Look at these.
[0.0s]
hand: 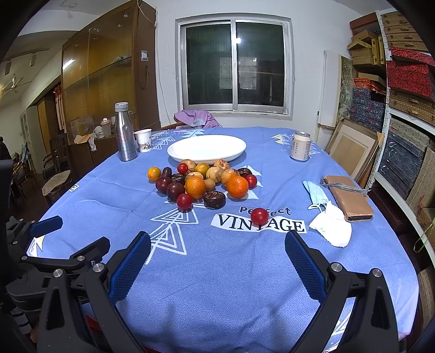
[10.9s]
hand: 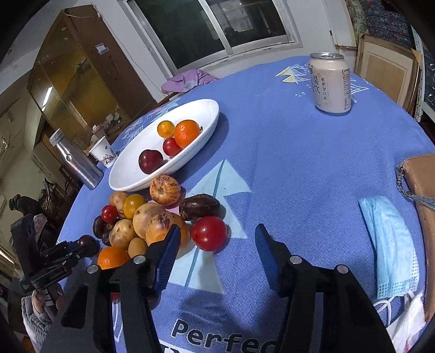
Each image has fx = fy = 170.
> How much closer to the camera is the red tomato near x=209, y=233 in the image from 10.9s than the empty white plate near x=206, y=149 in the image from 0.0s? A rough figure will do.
46 cm
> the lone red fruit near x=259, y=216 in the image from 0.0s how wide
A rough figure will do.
3 cm
